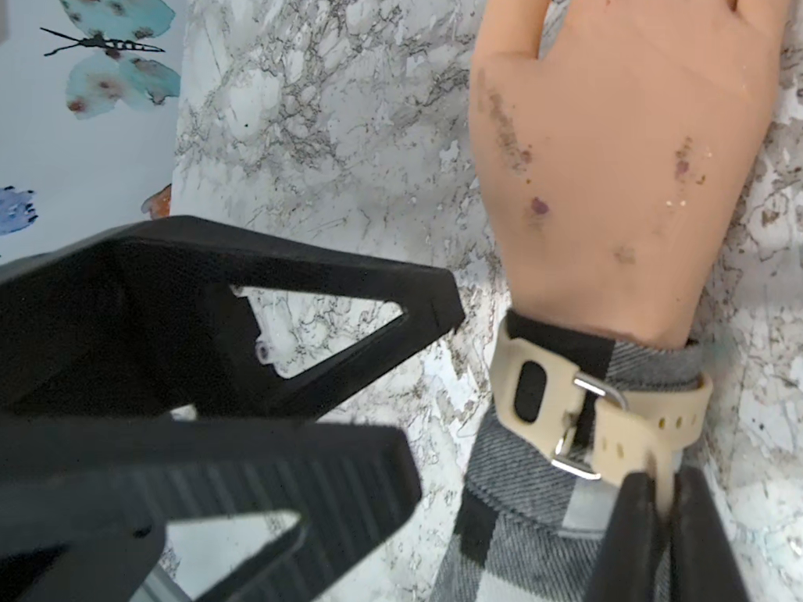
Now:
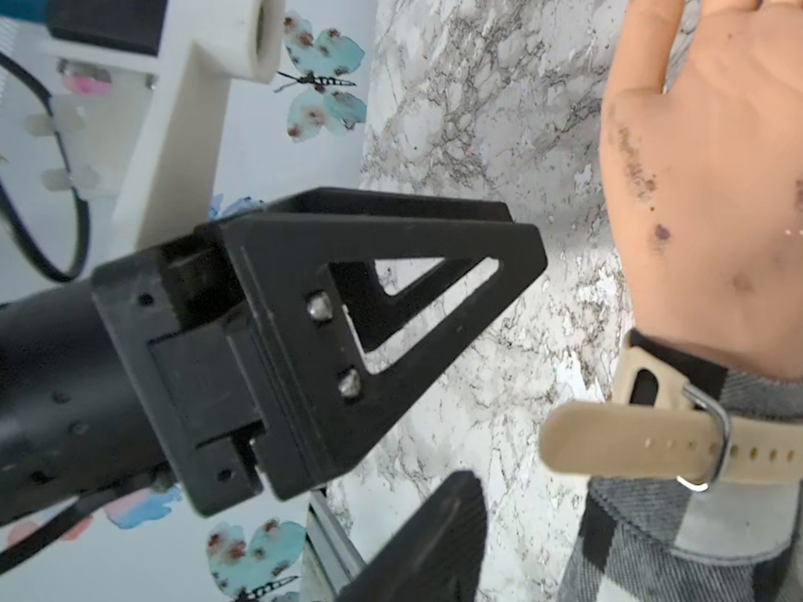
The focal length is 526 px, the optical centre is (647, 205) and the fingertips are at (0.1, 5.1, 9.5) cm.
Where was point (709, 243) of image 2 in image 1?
[590, 216]
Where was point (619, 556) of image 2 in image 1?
[502, 547]
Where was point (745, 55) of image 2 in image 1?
[624, 21]
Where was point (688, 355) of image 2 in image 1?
[572, 333]
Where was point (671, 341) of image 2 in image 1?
[552, 320]
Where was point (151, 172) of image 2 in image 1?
out of view
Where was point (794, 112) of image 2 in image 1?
[674, 82]
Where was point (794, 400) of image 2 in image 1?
[678, 368]
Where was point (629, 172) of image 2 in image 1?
[502, 142]
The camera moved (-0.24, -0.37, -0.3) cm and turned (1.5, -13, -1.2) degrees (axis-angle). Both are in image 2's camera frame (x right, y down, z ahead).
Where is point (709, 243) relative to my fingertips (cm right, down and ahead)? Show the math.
Same point in image 1: (590, 216)
Lens distortion: small, but non-square pixels can throw off triangulation
Depth by eye ≈ 13.8 cm
Right of the camera = (x - centre x) · depth / focal length = (709 - 647) · 13.8 / 526 = 1.6 cm
Down from the camera = (y - centre y) · depth / focal length = (243 - 205) · 13.8 / 526 = 1.0 cm
Offset = (right, down, depth) - fingertips = (1.6, 1.0, 13.8) - (0.1, 5.1, 9.5) = (1.5, -4.1, 4.3) cm
Is that point where the fingertips would close? no
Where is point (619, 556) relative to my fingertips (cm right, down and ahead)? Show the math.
Same point in image 1: (502, 547)
Lens distortion: small
With the camera's turn undone = (502, 547) rotated by (-1.5, 13, 1.2) degrees = (616, 552)
Shift in y = 552 - 556 = -4 px, too small to triangulate
Depth by eye ≈ 12.8 cm
Right of the camera ≈ -0.7 cm
Down from the camera ≈ 8.0 cm
Offset = (right, down, depth) - fingertips = (-0.7, 8.0, 12.8) - (0.1, 5.1, 9.5) = (-0.8, 2.9, 3.3) cm
Is that point where the fingertips would close? no
